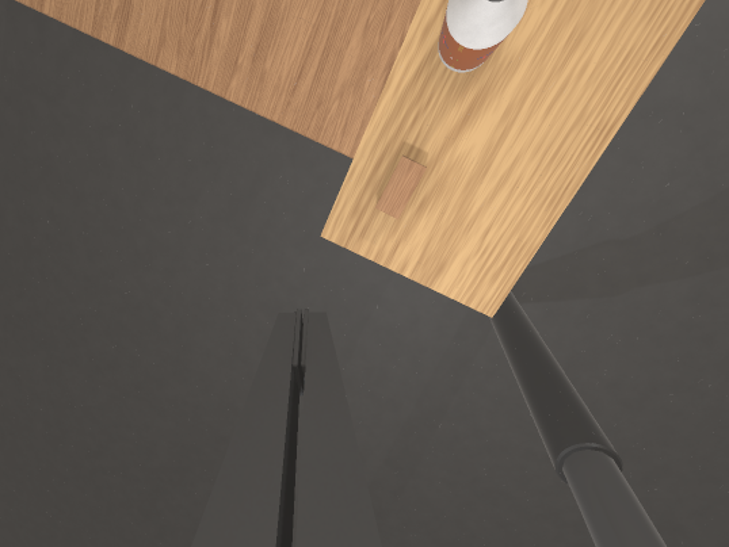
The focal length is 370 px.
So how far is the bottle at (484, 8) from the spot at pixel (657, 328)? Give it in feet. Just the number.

4.2

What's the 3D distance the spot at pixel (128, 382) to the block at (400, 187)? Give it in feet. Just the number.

5.5

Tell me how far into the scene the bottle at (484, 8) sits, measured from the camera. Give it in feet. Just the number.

1.0

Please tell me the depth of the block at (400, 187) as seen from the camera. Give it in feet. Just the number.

1.6

